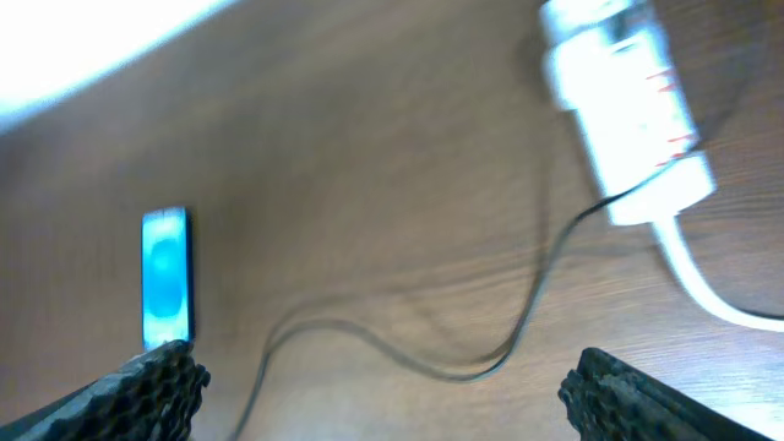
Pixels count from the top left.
- How far left or right should I steer the arm to line up with the red switches at (668,85) (inches)? Return JSON. Count left as positive.
- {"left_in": -8.6}
- fingertips to the red switches at (668,85), forward component along the gripper's pointing direction only (inches)? Return JSON.
- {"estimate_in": 10.1}
- Vertically, in the tool's frame, how far is it from the tool tip's line to the red switches at (668,85) (inches)? Return JSON. Count down as positive.
- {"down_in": -1.5}
